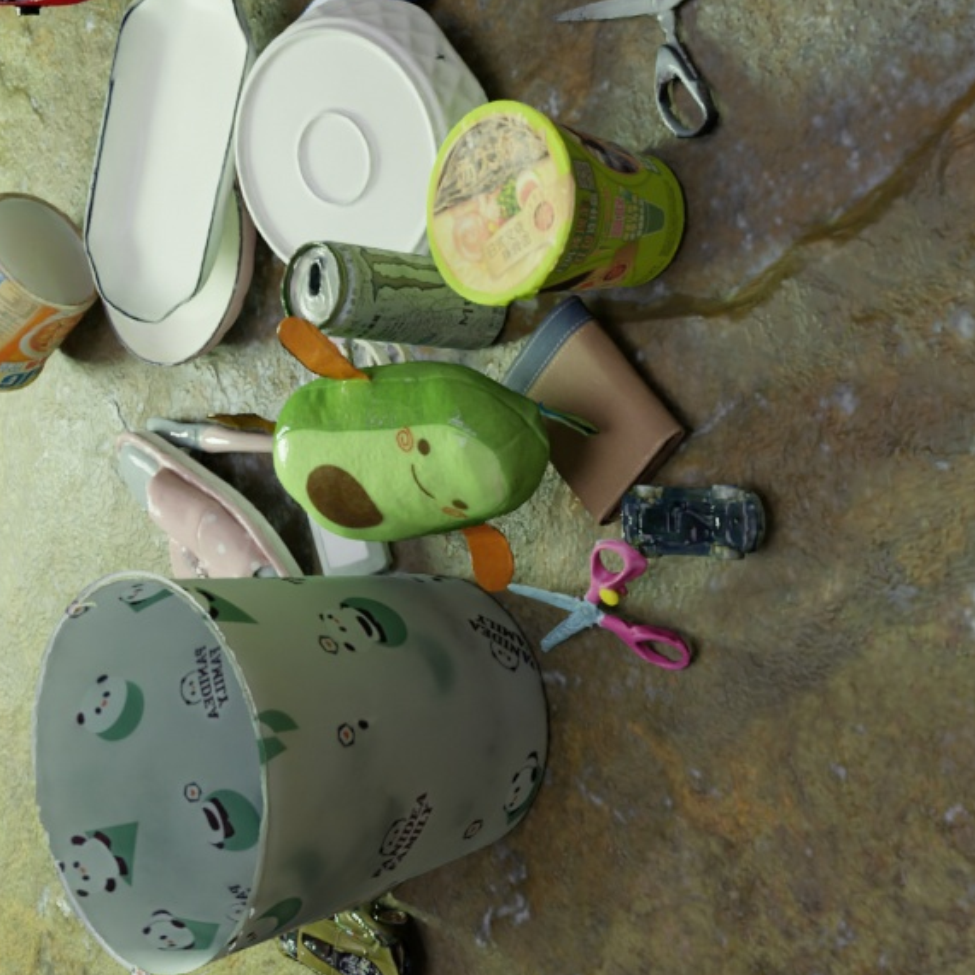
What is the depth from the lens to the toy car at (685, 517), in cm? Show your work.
Edges: (620, 521), (767, 521)
Physical span across the line of sight ≈ 8.3 cm
Span in pixels = 767 − 620 = 147 px
Focal length ≈ 1570 px
Depth = focal length × physical span ÷ span in pixels = 1570 × 8.3 ÷ 147 = 88.6 cm
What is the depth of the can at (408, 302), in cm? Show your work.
Edges: (282, 283), (507, 311)
Physical span across the line of sight ≈ 14.2 cm
Span in pixels = √((507 − 282)² + (311 − 283)²) = 227 px
Depth = focal length × physical span ÷ span in pixels = 1570 × 14.2 ÷ 227 = 98.2 cm
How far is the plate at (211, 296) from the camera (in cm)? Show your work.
Edges: (123, 345), (253, 225)
Physical span across the line of sight ≈ 13.9 cm
Span in pixels = √((253 − 123)² + (345 − 225)²) = 177 px
Depth = focal length × physical span ÷ span in pixels = 1570 × 13.9 ÷ 177 = 123.3 cm
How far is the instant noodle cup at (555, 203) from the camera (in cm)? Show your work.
Edges: (426, 208), (686, 208)
Physical span across the line of sight ≈ 14.8 cm
Span in pixels = 686 − 426 = 260 px
Depth = focal length × physical span ÷ span in pixels = 1570 × 14.8 ÷ 260 = 89.4 cm
